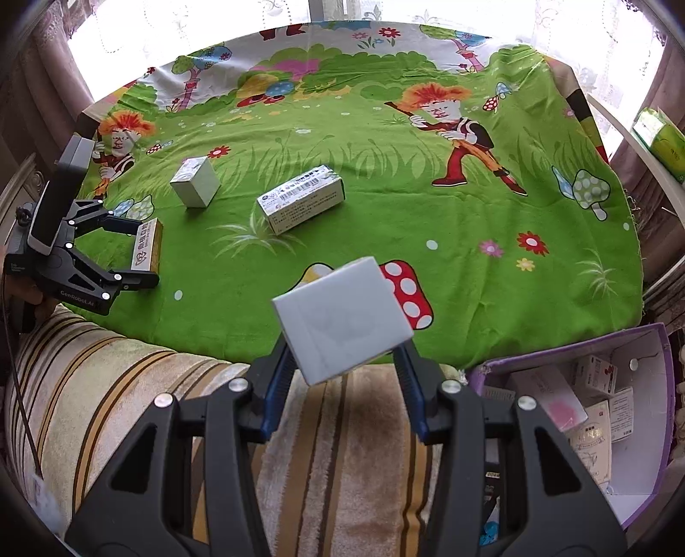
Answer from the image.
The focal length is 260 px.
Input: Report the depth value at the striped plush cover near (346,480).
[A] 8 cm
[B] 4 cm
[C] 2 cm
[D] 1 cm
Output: A
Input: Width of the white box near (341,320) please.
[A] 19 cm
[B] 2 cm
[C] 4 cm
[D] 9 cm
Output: C
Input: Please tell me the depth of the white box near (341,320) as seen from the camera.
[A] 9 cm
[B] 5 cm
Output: A
